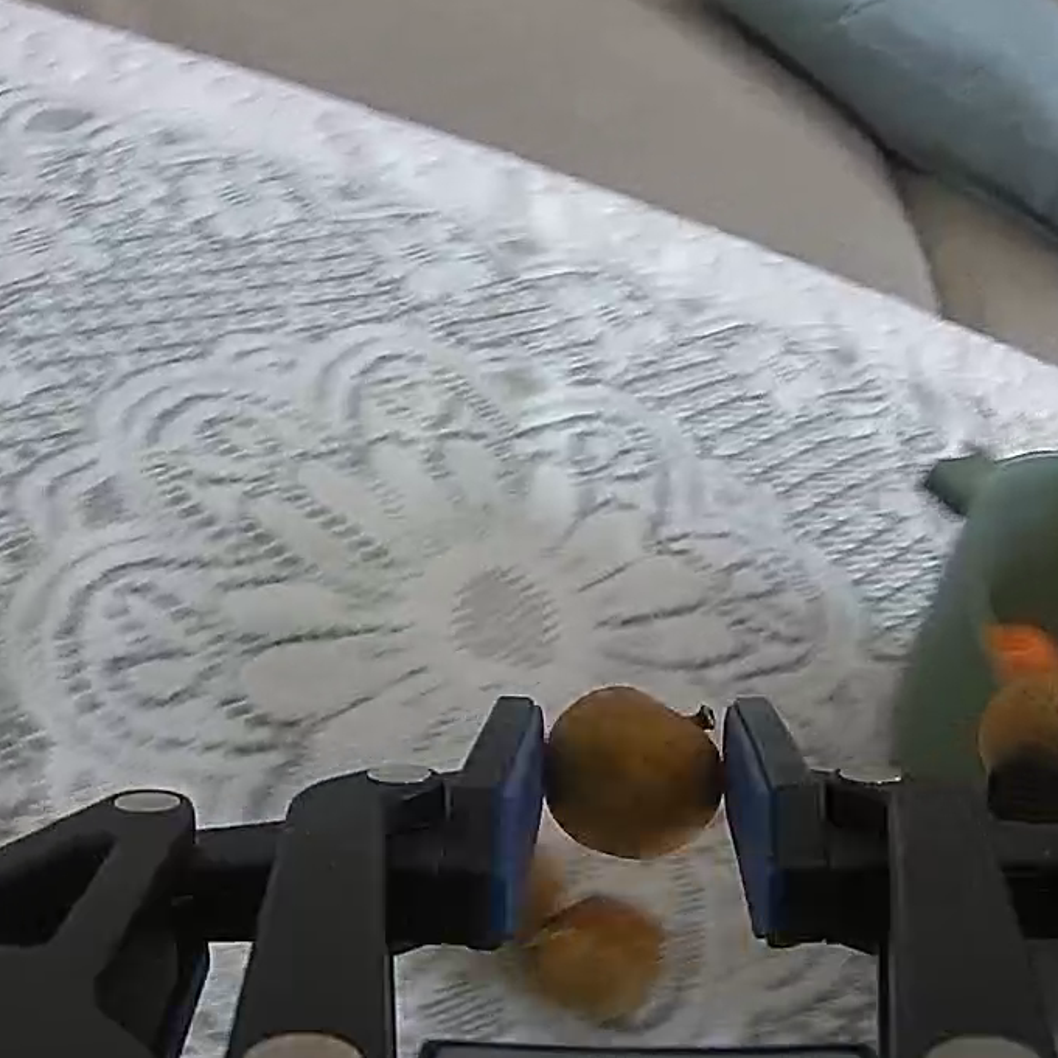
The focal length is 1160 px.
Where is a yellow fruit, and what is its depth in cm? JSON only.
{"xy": [626, 763], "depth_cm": 13.9}
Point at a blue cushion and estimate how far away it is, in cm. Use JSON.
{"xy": [971, 76], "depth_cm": 73.7}
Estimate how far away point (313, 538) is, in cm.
30.2
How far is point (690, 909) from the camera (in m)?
0.27
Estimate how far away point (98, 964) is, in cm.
6.6
